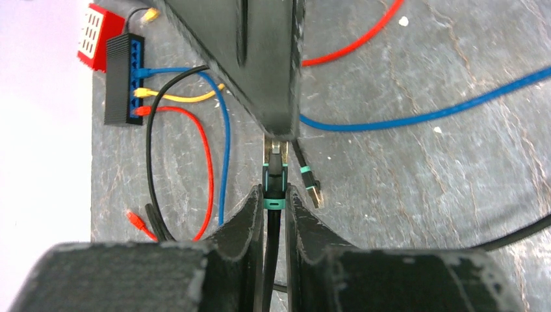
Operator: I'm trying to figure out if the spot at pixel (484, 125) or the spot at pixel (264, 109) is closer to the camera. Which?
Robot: the spot at pixel (264, 109)
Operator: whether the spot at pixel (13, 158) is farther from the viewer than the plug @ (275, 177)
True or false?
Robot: true
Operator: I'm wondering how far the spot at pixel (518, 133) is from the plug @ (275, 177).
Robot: 0.189 m
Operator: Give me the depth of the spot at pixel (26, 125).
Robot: 0.469 m
